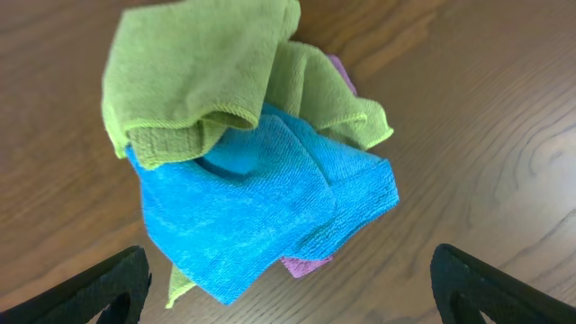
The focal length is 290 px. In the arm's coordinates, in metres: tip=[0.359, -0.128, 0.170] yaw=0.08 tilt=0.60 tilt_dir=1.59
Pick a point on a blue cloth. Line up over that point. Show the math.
Blue cloth: at (258, 202)
Going straight down, the gripper lands at: (278, 235)
Offset right in the image ≈ -0.014 m
Offset up in the image ≈ 0.023 m
Image right, in the arm's axes = (cos(yaw), sin(yaw)) = (cos(0.08), sin(0.08)) = (0.997, 0.080)
Image up, in the arm's axes = (-sin(yaw), cos(yaw)) = (-0.080, 0.997)
Move = offset right × image right + offset up × image up = -0.014 × (0.997, 0.080) + 0.023 × (-0.080, 0.997) = (-0.016, 0.022) m
Goal = tip + move = (0.359, -0.128) + (-0.016, 0.022) = (0.343, -0.106) m
Length of the move = √((-0.016)² + 0.022²) = 0.027 m
Already lined up (within 0.02 m)? 0.027 ≥ 0.02, so no
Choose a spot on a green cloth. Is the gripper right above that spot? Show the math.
Green cloth: at (204, 58)
Going straight down, the gripper lands at: (278, 235)
Offset right in the image ≈ -0.054 m
Offset up in the image ≈ 0.121 m
Image right, in the arm's axes = (cos(yaw), sin(yaw)) = (cos(0.08), sin(0.08)) = (0.997, 0.080)
Image up, in the arm's axes = (-sin(yaw), cos(yaw)) = (-0.080, 0.997)
Move = offset right × image right + offset up × image up = -0.054 × (0.997, 0.080) + 0.121 × (-0.080, 0.997) = (-0.064, 0.116) m
Goal = tip + move = (0.359, -0.128) + (-0.064, 0.116) = (0.295, -0.012) m
Length of the move = √((-0.064)² + 0.116²) = 0.132 m
Lined up (within 0.02 m)? 0.132 ≥ 0.02, so no
